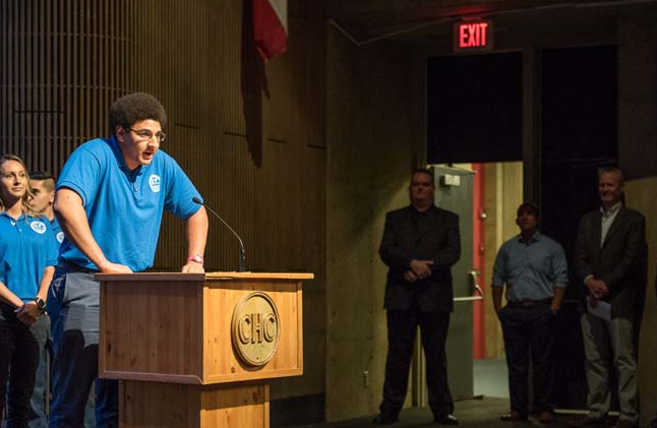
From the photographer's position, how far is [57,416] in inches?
148

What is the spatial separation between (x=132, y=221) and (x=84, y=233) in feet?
0.84

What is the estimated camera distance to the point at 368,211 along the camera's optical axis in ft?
27.8

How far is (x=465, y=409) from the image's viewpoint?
8.57 metres

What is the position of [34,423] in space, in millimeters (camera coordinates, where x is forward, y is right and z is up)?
(5372, -1419, -1010)

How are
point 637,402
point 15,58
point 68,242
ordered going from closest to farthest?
point 68,242
point 15,58
point 637,402

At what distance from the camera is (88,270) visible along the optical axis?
381 cm

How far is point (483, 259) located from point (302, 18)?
21.6 feet

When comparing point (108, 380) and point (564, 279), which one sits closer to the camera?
point (108, 380)

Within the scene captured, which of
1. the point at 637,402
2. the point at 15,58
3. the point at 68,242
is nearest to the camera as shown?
the point at 68,242

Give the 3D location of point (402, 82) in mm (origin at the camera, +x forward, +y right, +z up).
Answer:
(8857, 587, 1044)

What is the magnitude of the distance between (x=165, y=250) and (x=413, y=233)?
77.8 inches

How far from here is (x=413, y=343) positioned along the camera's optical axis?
7.88m

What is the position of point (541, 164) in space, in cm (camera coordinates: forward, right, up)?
(852, 163, 38)

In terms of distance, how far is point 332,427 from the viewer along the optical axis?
24.8 feet

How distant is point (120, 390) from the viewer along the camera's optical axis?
3725mm

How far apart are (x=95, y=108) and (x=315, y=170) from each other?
78.7 inches

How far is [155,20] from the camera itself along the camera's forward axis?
656 cm

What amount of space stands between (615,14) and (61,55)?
380 centimetres

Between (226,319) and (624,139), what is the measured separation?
4.94 metres

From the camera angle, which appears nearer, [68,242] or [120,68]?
[68,242]

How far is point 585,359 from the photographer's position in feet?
26.5

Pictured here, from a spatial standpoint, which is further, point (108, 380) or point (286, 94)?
point (286, 94)
